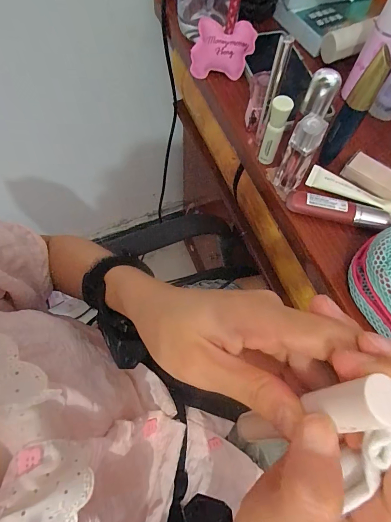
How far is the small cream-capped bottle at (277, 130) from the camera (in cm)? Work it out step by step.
Edge pixels: (286, 95), (260, 163)
Actual size ≈ 7.2 cm
Size in the image = √((286 - 260)² + (163 - 95)²) = 73 px
Focal length ≈ 310 px
Depth = focal length · actual size / size in the image = 310 · 7.2 / 73 = 30.6 cm
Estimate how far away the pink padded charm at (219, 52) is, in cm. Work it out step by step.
Edge pixels: (190, 49), (254, 49)
Actual size ≈ 8.0 cm
Size in the image = 254 - 190 = 64 px
Depth = focal length · actual size / size in the image = 310 · 8.0 / 64 = 38.8 cm
